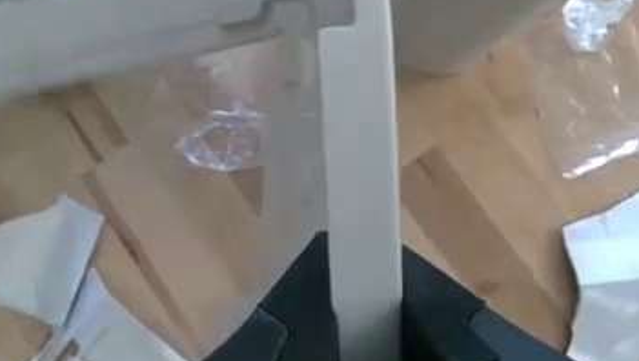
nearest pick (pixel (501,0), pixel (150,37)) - pixel (150,37)
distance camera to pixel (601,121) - 16.6 inches
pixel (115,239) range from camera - 15.9 inches
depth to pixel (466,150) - 16.4 inches
